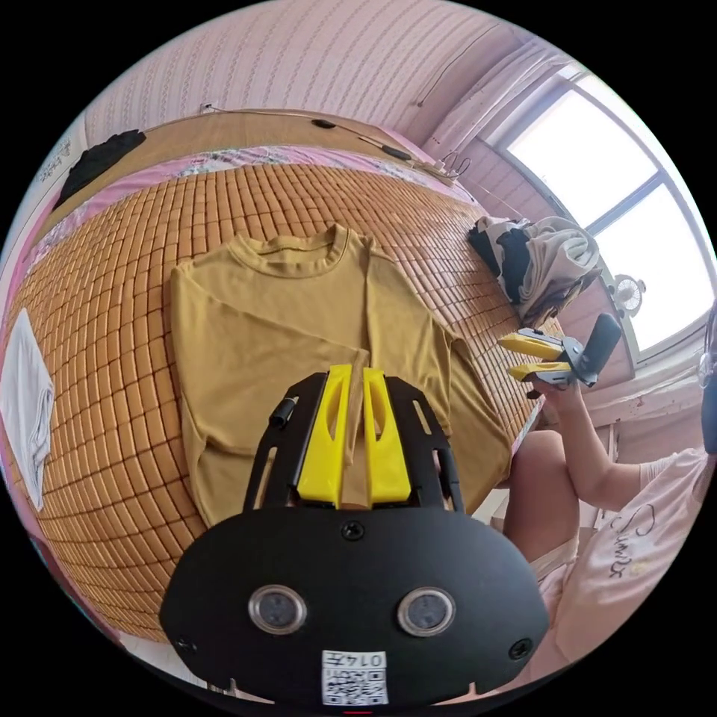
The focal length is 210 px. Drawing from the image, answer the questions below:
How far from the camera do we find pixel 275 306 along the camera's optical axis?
0.287 m

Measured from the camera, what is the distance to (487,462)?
34.5cm

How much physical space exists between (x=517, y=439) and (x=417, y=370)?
35.4 centimetres

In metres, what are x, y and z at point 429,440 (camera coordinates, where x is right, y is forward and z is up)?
(0.027, 0.077, -0.030)

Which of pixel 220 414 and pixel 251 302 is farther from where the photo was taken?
pixel 251 302

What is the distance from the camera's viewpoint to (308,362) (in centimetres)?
27.7

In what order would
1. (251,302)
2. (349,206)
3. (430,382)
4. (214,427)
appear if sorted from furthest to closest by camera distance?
(349,206), (430,382), (251,302), (214,427)

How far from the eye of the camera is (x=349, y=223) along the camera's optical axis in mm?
412

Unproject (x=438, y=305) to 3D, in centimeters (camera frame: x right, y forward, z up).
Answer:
(16.9, 43.0, 13.0)

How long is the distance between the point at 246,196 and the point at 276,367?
0.409 metres

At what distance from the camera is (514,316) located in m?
0.595

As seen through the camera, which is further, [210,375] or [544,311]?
[544,311]

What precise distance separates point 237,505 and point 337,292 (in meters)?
0.338

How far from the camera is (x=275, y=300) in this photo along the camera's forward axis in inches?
11.36

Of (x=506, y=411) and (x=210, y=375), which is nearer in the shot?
(x=210, y=375)

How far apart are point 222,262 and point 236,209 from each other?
163 millimetres

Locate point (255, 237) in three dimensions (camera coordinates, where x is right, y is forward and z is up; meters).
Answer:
(-0.194, 0.309, 0.232)

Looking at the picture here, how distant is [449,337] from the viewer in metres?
0.390

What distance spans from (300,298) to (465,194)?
4.419 ft

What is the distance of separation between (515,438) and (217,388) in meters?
0.602

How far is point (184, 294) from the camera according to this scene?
213 mm

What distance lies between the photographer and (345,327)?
321 mm

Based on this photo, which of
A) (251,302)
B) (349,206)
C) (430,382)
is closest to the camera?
(251,302)
